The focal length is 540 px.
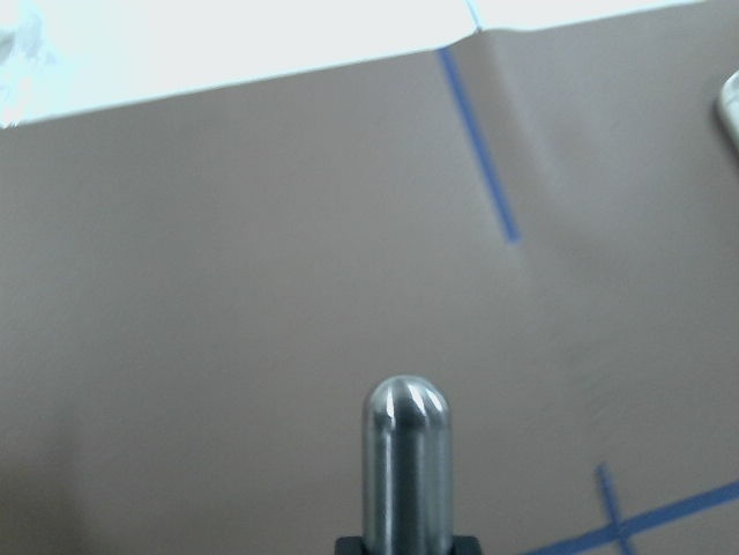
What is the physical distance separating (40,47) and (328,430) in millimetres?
481

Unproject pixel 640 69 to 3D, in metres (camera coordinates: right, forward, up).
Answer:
(0.241, 0.478, 0.188)

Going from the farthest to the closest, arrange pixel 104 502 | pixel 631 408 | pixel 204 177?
pixel 204 177 → pixel 631 408 → pixel 104 502

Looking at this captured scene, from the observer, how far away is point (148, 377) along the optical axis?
15.60 inches

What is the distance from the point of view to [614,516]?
37.4 centimetres

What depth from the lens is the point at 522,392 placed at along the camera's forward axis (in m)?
0.403

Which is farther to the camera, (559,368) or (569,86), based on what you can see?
(569,86)

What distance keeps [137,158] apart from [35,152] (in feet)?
0.290

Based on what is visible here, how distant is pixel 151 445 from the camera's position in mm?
378

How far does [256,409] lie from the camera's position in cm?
39.3

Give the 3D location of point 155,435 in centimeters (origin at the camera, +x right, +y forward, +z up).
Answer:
(-15.2, 38.1, -11.0)

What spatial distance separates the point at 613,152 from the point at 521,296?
6.00 inches

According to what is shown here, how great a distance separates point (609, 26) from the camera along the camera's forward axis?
495 millimetres

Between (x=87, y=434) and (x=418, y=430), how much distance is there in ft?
1.078

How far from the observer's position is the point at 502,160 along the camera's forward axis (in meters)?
0.444

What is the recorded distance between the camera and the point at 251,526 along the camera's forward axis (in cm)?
35.9

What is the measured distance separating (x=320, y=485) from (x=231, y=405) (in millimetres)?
86

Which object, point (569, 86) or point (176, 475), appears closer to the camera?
point (176, 475)

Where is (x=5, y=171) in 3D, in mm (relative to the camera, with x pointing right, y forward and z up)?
(-304, 446, 91)

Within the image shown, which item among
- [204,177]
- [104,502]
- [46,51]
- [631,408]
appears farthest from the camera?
[46,51]

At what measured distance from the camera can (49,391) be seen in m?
0.385

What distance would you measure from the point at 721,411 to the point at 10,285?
548 millimetres

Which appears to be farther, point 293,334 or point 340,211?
point 340,211
